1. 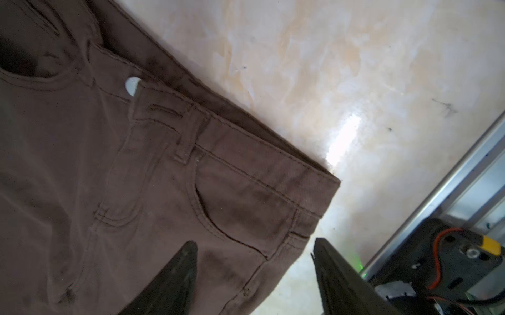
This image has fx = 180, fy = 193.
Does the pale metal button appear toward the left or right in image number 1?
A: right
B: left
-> B
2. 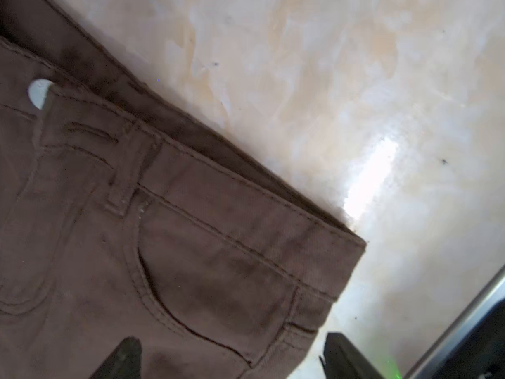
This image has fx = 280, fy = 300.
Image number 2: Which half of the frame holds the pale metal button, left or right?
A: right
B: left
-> B
